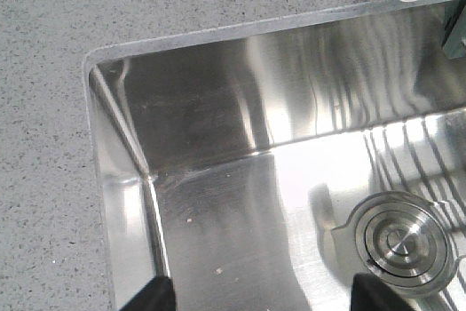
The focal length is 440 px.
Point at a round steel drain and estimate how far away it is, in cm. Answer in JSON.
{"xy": [403, 242], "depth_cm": 52.6}
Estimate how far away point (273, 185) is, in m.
0.540
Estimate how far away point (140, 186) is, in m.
0.501
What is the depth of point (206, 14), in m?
0.402
